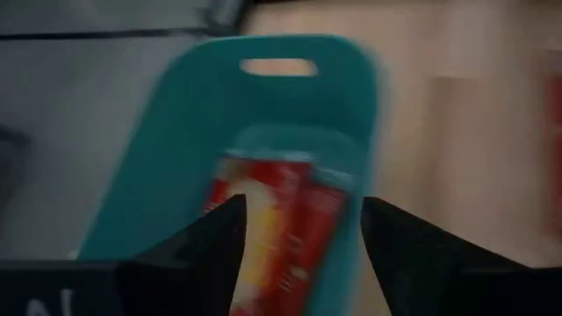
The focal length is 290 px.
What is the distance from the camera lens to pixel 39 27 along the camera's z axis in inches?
96.89

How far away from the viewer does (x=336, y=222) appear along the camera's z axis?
9.71 inches

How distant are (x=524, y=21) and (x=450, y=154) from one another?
0.148 m

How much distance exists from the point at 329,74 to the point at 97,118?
6.373 ft

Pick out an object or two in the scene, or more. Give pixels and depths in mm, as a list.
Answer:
- red popcorn bag (280, 230): 244 mm

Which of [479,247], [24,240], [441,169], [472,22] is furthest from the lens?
[24,240]

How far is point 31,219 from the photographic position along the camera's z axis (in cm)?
163.9

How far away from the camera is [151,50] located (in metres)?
1.793

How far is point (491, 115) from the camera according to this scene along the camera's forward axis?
24.6 cm

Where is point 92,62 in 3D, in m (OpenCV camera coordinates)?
(-1.340, -0.690, 1.982)

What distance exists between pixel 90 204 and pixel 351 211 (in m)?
1.690

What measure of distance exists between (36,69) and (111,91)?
0.981 meters

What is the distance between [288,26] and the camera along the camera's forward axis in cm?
36.3

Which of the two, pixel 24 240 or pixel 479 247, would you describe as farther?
pixel 24 240

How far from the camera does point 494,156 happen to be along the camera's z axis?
0.234 meters

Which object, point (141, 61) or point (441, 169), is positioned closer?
point (441, 169)

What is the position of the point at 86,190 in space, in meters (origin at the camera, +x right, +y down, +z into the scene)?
(-1.095, 0.163, 1.570)

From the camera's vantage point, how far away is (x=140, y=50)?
1834 millimetres
